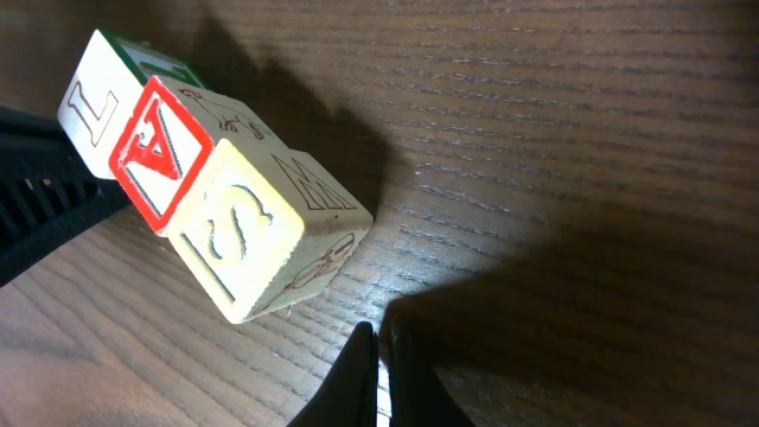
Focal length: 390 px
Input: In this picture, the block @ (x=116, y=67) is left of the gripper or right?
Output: Left.
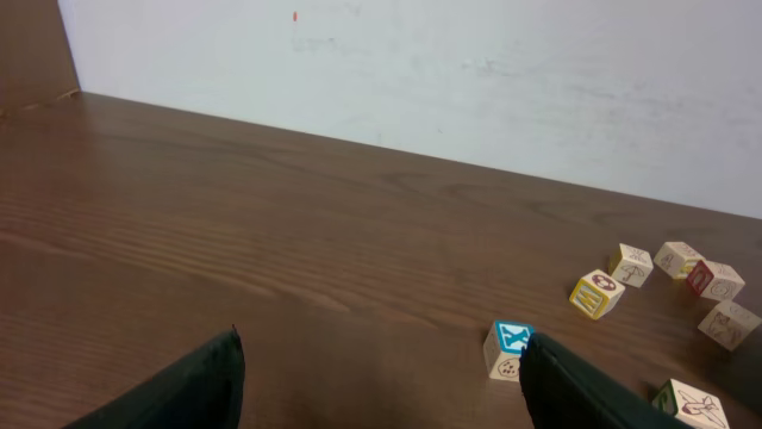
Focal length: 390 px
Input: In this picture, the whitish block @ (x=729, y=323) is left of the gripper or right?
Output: Right.
